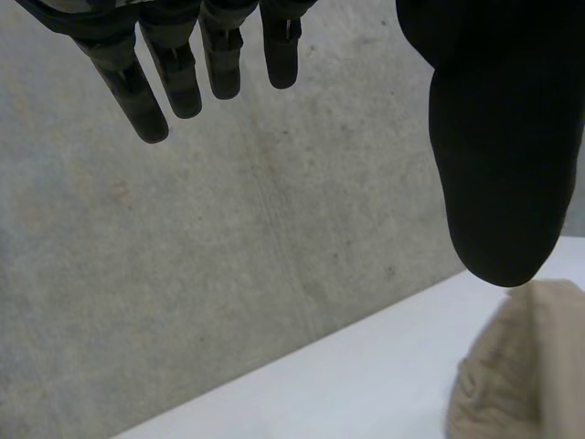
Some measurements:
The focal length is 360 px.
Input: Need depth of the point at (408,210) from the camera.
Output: 797mm
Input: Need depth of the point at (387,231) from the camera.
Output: 783mm
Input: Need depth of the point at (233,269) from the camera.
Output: 687mm
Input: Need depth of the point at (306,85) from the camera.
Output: 718mm
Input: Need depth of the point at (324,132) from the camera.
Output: 734mm
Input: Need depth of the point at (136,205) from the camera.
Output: 633mm
